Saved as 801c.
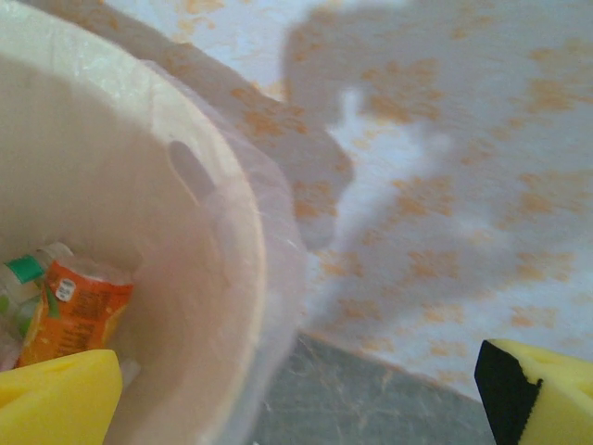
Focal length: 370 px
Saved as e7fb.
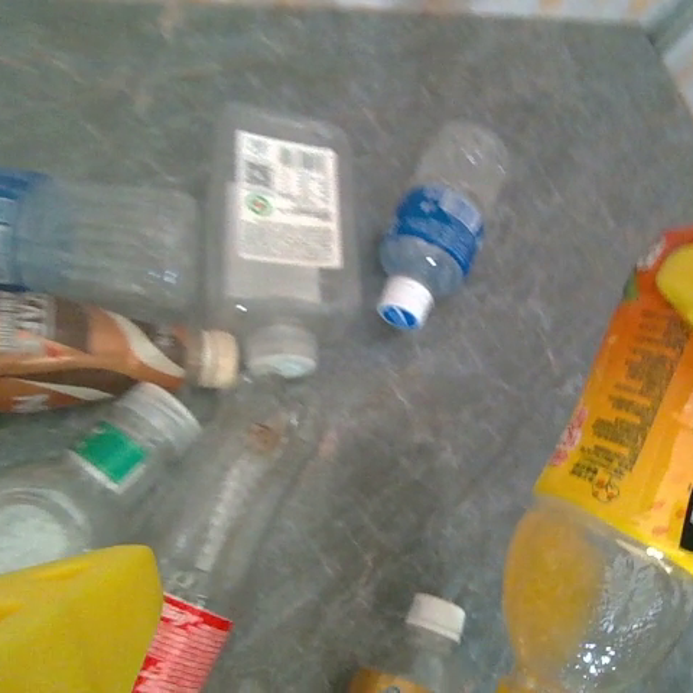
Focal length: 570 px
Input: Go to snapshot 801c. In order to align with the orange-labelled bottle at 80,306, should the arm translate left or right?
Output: Left
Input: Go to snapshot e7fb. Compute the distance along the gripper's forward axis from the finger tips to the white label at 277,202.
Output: About 26.9 cm
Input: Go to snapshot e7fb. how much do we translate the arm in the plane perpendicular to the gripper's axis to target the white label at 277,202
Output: 9.4 cm to the left and 0.3 cm up
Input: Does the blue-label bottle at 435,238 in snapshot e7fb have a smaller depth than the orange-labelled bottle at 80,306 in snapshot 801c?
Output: No
